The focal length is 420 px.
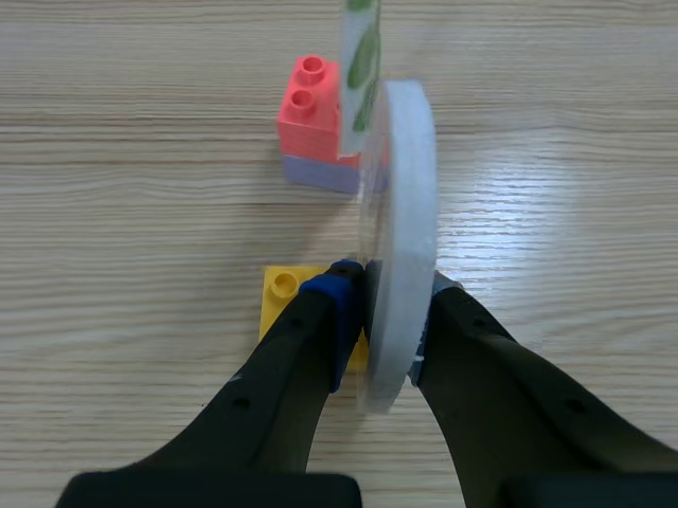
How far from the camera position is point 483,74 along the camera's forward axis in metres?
0.20

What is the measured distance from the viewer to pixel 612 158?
0.609ft

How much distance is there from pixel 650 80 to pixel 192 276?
23.3 cm

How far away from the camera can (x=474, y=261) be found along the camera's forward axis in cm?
16.8

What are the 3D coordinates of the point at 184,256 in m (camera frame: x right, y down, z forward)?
(-0.063, -0.002, 0.168)

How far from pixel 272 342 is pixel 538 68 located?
19.0cm

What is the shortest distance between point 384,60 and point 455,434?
0.17 meters

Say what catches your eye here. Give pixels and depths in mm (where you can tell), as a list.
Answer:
- red brick (308, 106): 144 mm
- white leaf card (405, 201): 94 mm
- fern card (360, 53)
- yellow brick (281, 288): 144 mm

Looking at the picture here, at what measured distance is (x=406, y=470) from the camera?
14.2 centimetres

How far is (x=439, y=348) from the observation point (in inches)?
4.90

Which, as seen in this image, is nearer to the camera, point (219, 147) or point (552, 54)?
point (219, 147)

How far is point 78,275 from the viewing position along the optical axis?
0.16 m

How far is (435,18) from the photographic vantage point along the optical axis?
21.4 centimetres

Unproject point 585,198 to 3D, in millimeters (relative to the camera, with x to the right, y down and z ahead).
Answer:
(105, -27, 178)

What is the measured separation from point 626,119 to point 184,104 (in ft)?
0.68

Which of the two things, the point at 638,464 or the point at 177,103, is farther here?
the point at 177,103

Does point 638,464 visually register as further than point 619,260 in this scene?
No

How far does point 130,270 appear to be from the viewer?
6.51 inches
